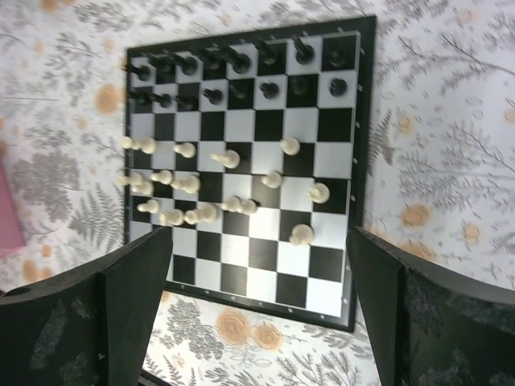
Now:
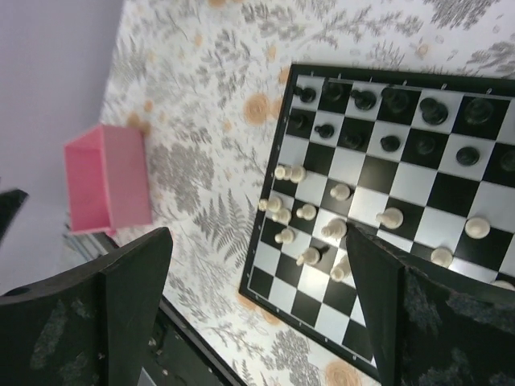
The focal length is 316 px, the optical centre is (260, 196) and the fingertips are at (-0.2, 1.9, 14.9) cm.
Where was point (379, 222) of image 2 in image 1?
[222, 166]
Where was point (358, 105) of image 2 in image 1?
[184, 72]
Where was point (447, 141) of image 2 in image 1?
[253, 84]
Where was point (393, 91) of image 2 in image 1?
[207, 53]
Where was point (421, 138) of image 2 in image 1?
[236, 86]
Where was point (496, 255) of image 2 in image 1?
[308, 164]
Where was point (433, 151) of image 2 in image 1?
[247, 94]
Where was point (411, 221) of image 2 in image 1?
[246, 157]
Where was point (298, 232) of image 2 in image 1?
[163, 199]
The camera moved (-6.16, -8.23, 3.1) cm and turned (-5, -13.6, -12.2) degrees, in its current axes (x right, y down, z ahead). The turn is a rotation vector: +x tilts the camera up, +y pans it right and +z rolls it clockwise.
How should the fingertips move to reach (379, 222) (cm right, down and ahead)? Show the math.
Same point in image 1: (222, 166)
Lens distortion: small
Without the rotation = (222, 166) rotated by (5, 13.6, 12.2) degrees = (307, 138)
Parallax in y = 138 - 222 = -84 px
Pixels from centre = 138 - 196 = -58 px
Depth = (focal length * move down - pixels from centre * move ahead) / parallax = (316 * (-8.23) - (-58) * 3.1) / (-84) = (-2600.68 - (-179.8)) / (-84) = -2420.88 / (-84) = 28.8 cm
Right of the camera = (x - centre x) * depth / focal length = (379 - 260) * 28.8 / 316 = 10.8 cm
Down from the camera = (y - centre y) * depth / focal length = (222 - 196) * 28.8 / 316 = 2.4 cm
Offset = (right, down, depth) - fingertips = (10.8, 2.4, 28.8) - (-0.2, 1.9, 14.9) = (11.0, 0.5, 13.9) cm
Is that point where the fingertips would close? no
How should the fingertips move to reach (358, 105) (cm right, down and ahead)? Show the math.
Same point in image 1: (184, 72)
Lens distortion: small
Without the rotation = (184, 72) rotated by (5, 13.6, 12.2) degrees = (290, 36)
Parallax in y = 36 - 105 = -69 px
Pixels from centre = 36 - 196 = -160 px
Depth = (focal length * move down - pixels from centre * move ahead) / parallax = (316 * (-8.23) - (-160) * 3.1) / (-69) = (-2600.68 - (-496)) / (-69) = -2104.68 / (-69) = 30.5 cm
Right of the camera = (x - centre x) * depth / focal length = (358 - 260) * 30.5 / 316 = 9.5 cm
Down from the camera = (y - centre y) * depth / focal length = (105 - 196) * 30.5 / 316 = -8.8 cm
Offset = (right, down, depth) - fingertips = (9.5, -8.8, 30.5) - (-0.2, 1.9, 14.9) = (9.7, -10.7, 15.6) cm
Is that point where the fingertips would close? no
